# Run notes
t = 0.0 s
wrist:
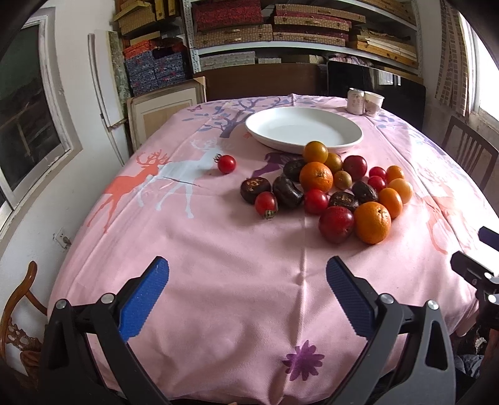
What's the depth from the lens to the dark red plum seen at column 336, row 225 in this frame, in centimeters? The camera is 17.8 cm from the dark red plum seen at column 336, row 225.
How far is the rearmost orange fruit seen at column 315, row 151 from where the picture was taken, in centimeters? 24.5 cm or so.
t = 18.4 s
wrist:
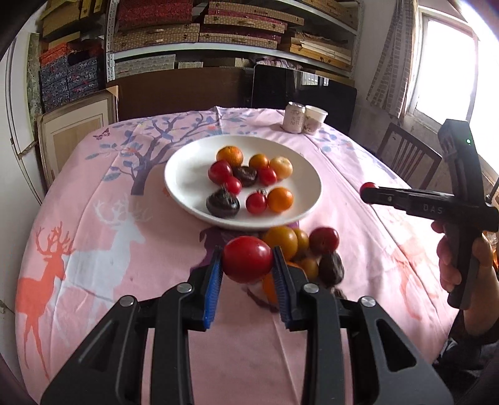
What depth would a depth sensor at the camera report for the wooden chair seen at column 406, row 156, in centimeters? Estimated at 72.0 cm.
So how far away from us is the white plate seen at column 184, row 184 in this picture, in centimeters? The depth is 29.3 cm.
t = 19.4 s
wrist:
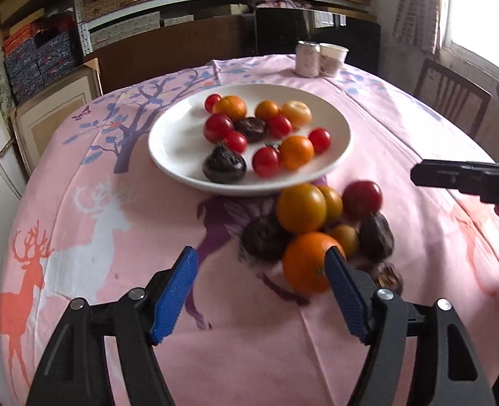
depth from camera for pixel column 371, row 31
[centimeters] Somewhere near 100.0 cm.
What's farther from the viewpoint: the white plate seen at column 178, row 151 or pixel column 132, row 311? the white plate seen at column 178, row 151
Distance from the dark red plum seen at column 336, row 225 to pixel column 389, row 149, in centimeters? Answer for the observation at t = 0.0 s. I get 33.2 cm.
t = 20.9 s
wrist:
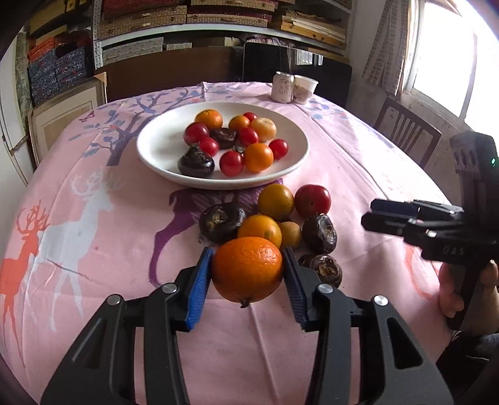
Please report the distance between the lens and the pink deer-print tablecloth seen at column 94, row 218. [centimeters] Its depth is about 17.3 cm.
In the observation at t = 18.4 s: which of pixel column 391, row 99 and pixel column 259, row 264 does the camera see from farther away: The farther one is pixel column 391, row 99.
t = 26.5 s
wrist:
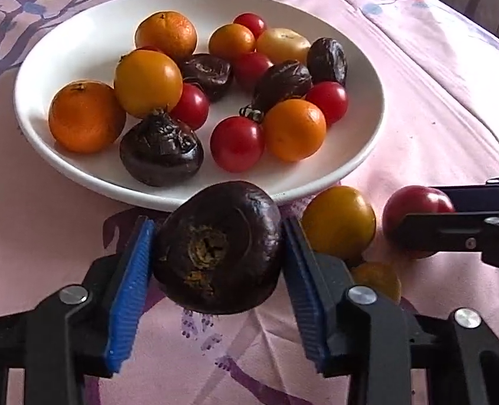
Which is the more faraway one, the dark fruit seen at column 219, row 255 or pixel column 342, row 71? Pixel column 342, row 71 is farther.
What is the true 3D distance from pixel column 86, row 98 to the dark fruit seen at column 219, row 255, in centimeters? The distance is about 12.1 cm.
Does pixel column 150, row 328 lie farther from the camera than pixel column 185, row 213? yes
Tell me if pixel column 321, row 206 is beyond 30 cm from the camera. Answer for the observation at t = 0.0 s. no
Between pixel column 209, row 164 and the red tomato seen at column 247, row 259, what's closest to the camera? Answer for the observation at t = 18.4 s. The red tomato seen at column 247, row 259 is in front.
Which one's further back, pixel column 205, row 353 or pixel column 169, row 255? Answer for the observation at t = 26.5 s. The farther one is pixel column 205, row 353.
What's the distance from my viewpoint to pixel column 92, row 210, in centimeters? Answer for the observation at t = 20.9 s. Looks like 17.9 cm.
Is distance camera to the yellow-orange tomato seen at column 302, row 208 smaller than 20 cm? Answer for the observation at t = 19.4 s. yes
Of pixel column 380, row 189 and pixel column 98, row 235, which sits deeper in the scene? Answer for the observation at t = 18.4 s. That's pixel column 98, row 235.
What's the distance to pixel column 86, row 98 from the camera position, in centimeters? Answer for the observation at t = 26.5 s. Looks like 17.3 cm.
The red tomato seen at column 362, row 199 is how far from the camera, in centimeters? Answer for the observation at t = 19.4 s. 17.5 cm or so.
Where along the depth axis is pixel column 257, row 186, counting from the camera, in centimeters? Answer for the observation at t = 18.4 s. 31.6 cm from the camera.
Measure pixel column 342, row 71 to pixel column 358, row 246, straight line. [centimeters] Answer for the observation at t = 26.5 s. Somewhere around 13.6 cm.
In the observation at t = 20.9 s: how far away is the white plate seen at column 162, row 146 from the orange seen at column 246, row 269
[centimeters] approx 24.6 cm
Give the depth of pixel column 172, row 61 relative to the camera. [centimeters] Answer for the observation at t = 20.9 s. Roughly 83.9 cm from the viewpoint.
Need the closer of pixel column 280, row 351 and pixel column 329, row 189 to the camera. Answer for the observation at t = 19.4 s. That would be pixel column 280, row 351.
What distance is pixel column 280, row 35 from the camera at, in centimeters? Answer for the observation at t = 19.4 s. Its depth is about 94.2 cm.
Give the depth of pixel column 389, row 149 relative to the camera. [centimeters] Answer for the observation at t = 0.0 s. I'd estimate 34.4 cm.
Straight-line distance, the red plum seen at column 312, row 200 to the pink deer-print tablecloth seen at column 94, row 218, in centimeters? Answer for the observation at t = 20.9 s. approx 24.7 cm
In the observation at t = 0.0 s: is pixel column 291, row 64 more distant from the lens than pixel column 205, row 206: yes
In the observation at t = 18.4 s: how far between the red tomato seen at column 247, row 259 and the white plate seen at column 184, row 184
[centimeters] It comes to 22.3 cm.
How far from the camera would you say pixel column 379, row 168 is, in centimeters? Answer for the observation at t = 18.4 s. That's 44.4 cm.
